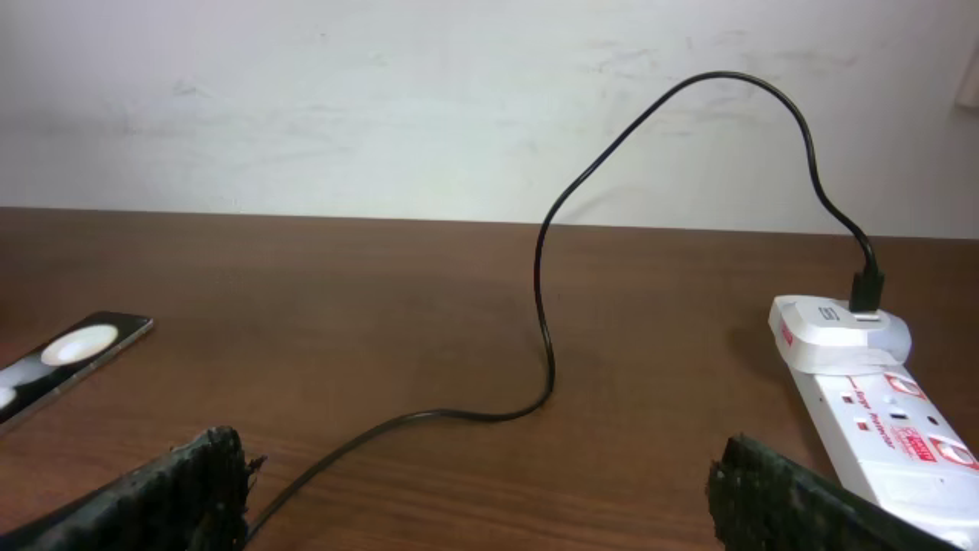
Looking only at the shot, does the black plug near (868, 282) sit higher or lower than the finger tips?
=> higher
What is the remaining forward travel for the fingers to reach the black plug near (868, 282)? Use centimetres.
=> 21.0 cm
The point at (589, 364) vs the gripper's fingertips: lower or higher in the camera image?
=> higher
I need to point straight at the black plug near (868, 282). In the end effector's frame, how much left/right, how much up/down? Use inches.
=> right 9.4 in / down 2.5 in
